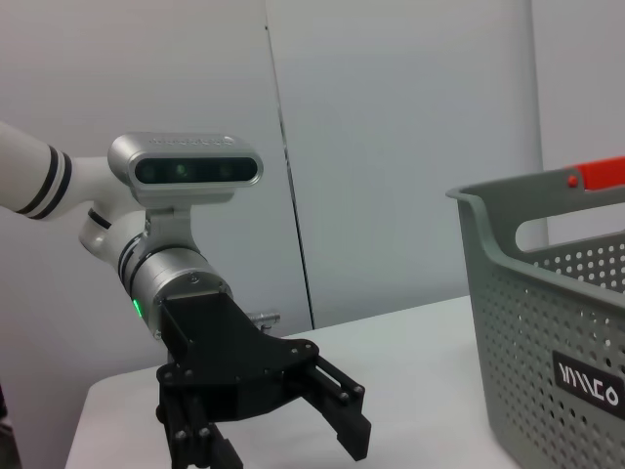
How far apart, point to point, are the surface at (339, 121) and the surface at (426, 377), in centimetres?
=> 37.3
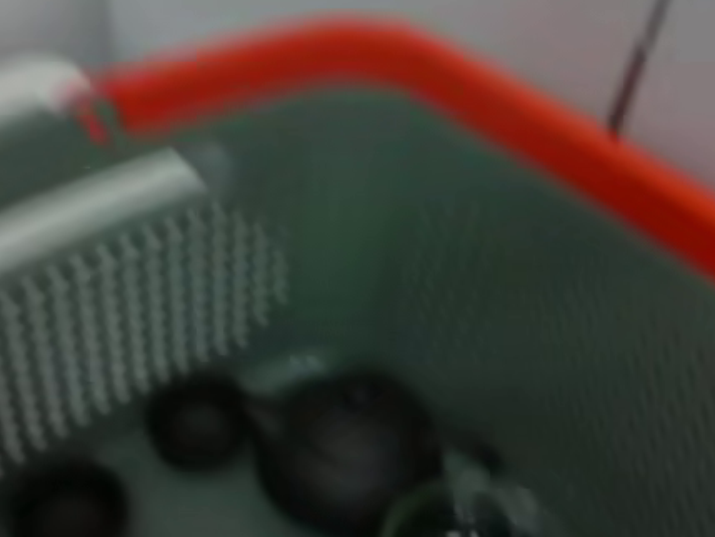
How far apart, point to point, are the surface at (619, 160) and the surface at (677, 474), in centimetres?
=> 12.1
